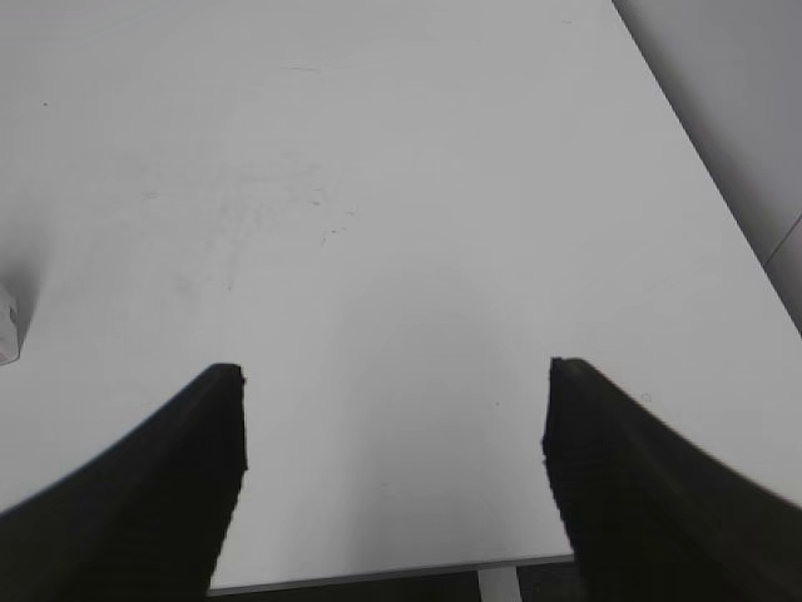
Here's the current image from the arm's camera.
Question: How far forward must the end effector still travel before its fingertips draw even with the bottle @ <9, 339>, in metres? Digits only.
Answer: 0.245

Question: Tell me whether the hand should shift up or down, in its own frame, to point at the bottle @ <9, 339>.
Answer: down

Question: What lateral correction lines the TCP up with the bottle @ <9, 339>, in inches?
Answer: left 9.4

